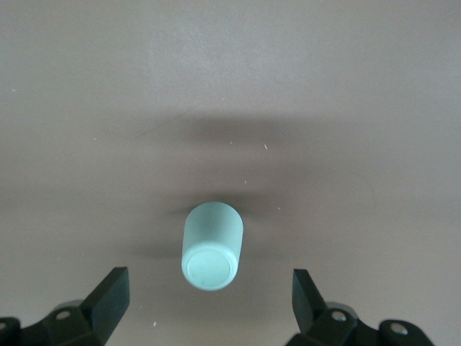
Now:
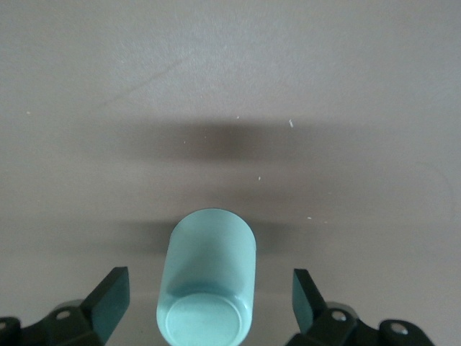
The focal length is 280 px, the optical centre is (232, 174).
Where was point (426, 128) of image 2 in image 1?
[353, 149]
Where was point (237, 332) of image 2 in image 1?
[228, 274]
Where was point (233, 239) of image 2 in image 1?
[226, 222]
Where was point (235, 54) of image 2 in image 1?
[227, 103]
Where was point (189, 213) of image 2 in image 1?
[198, 205]
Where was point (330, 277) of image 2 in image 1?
[293, 249]
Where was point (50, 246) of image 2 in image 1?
[103, 229]
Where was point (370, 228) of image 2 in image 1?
[319, 215]
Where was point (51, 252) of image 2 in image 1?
[103, 233]
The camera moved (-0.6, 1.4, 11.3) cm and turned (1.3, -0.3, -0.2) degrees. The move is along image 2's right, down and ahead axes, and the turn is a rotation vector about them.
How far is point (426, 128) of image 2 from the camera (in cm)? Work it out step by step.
Same point in image 1: (353, 149)
Lens distortion: small
Corrected for the turn = (353, 149) rotated by (-1.3, 0.3, 0.2) degrees = (355, 156)
Parallax in x = 355 - 426 = -71 px
Pixels from centre = 355 - 232 = 123 px
Depth = (focal length * move right - pixels from centre * move ahead) / parallax = (280 * (-0.6) - 123 * 11.3) / (-71) = (-168 - 1389.9) / (-71) = -1557.9 / (-71) = 21.9 cm
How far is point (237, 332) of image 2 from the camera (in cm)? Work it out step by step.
Same point in image 1: (228, 274)
Lens distortion: small
Corrected for the turn = (228, 274) rotated by (-1.3, 0.3, 0.2) degrees = (229, 281)
Parallax in y = 281 - 332 = -51 px
Pixels from centre = 281 - 174 = 107 px
Depth = (focal length * move down - pixels from centre * move ahead) / parallax = (280 * 1.4 - 107 * 11.3) / (-51) = (392 - 1209.1) / (-51) = -817.1 / (-51) = 16.0 cm
